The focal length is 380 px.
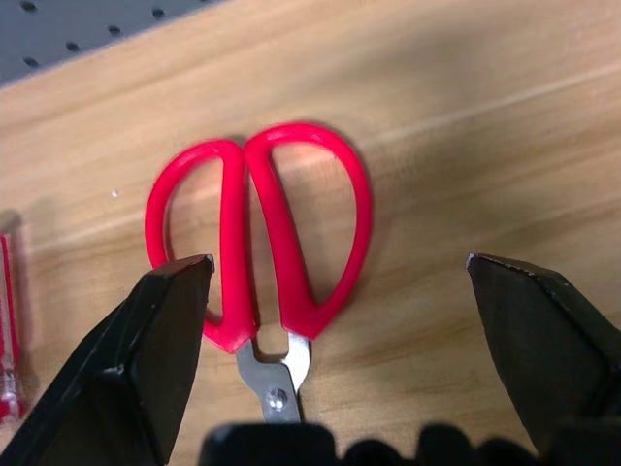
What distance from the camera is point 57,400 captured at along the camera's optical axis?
56 millimetres

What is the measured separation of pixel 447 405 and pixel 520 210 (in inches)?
2.79

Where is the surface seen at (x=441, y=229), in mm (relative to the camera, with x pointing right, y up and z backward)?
(47, 2, -137)

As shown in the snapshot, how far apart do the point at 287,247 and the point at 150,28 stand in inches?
5.79

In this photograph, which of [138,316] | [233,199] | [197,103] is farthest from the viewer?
[197,103]

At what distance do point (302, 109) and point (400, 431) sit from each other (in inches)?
5.10

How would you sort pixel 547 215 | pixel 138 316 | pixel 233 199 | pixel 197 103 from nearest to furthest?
1. pixel 138 316
2. pixel 547 215
3. pixel 233 199
4. pixel 197 103

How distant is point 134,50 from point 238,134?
0.084 meters

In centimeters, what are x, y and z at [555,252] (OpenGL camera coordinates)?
(8.2, -0.6, -12.6)

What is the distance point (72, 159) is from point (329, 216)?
0.134 metres

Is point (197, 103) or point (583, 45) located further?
point (197, 103)

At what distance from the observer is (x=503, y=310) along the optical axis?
86 mm

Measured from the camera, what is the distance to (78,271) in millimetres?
170

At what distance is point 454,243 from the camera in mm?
135

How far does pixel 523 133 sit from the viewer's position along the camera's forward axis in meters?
0.140

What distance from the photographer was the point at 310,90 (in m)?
0.166

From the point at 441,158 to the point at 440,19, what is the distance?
65 millimetres

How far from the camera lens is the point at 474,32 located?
15.5 cm

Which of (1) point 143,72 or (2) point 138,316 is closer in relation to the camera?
(2) point 138,316

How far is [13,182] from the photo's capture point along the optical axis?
191mm

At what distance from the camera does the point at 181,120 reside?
0.178 meters

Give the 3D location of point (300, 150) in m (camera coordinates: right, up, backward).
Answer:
(-0.004, 0.036, -0.160)

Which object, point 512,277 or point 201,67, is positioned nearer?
point 512,277
